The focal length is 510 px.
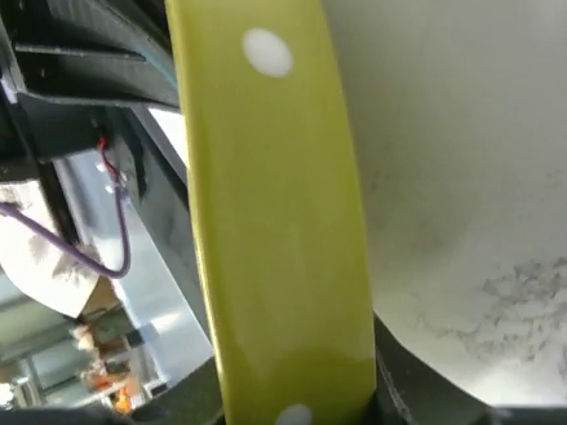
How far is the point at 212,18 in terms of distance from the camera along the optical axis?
73mm

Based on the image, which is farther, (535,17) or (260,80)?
(535,17)

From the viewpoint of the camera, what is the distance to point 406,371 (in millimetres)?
90

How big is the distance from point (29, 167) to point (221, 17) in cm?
42.4

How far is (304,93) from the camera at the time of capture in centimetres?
7.5

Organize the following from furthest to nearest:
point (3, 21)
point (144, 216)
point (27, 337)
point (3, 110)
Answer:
point (27, 337)
point (144, 216)
point (3, 110)
point (3, 21)

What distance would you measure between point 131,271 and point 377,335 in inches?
24.84

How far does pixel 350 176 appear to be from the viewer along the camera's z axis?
0.254 feet

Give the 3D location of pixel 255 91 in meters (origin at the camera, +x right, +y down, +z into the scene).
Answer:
(-0.004, -0.017, 0.073)

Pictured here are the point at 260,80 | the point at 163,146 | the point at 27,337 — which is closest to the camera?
the point at 260,80

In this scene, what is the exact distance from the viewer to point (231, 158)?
7.1 cm

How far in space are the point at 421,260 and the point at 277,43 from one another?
3.88 inches

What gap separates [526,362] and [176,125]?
0.820ft

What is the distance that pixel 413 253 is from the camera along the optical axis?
156mm

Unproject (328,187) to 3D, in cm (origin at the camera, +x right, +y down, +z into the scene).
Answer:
(0.7, -0.4, 7.5)

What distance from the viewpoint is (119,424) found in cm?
3.9

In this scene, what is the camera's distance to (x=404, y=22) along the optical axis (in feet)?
0.425

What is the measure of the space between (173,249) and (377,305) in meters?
0.272

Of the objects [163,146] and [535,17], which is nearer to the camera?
[535,17]

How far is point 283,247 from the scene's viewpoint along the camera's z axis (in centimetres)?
7.2

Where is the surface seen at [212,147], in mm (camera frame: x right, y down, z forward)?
(-10, -9, 71)

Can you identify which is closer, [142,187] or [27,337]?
[142,187]

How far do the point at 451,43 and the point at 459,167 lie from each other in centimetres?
3.0
